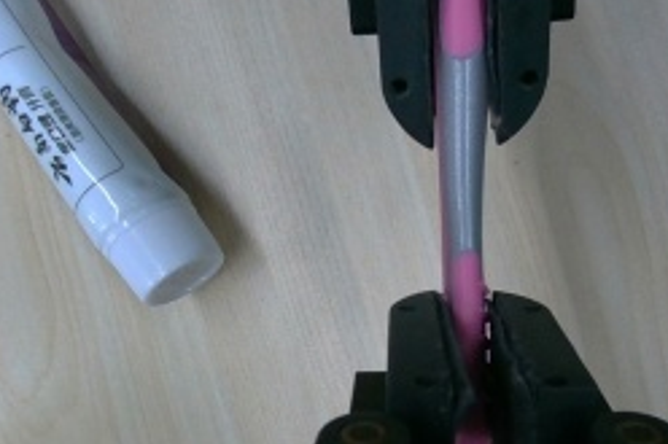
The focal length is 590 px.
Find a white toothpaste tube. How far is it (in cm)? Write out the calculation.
Location: (133, 211)
Edge pixels: (30, 147), (101, 94)
Size in pixels = √((101 - 30)² + (147 - 94)²) = 89 px
True size ≈ 2.4 cm
Depth = focal length × true size / size in pixels = 590 × 2.4 / 89 = 15.9 cm
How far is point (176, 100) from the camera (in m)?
0.187
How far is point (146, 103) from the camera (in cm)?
18.8
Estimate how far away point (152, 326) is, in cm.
19.4
